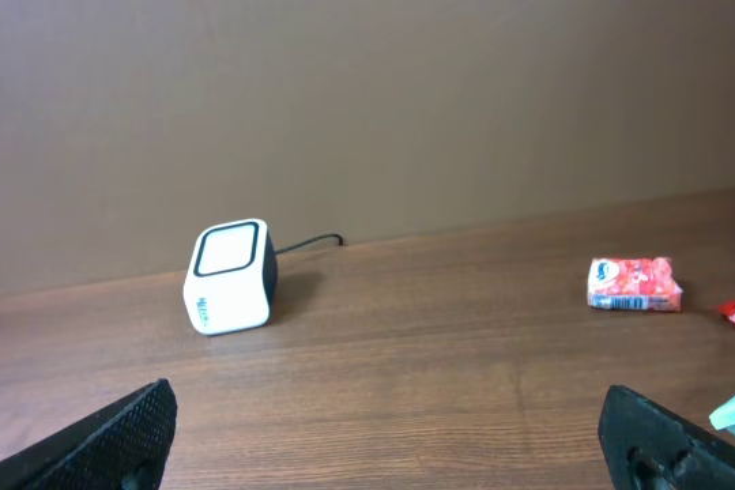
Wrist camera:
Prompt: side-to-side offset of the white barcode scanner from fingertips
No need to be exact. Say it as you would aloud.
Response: Left: one hundred seventy millimetres

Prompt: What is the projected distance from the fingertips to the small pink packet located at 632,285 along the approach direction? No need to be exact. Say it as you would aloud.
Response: Two hundred seventy millimetres

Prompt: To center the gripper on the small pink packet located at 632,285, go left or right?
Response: Right

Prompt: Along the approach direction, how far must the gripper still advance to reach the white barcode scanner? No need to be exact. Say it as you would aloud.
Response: Three hundred thirty-six millimetres

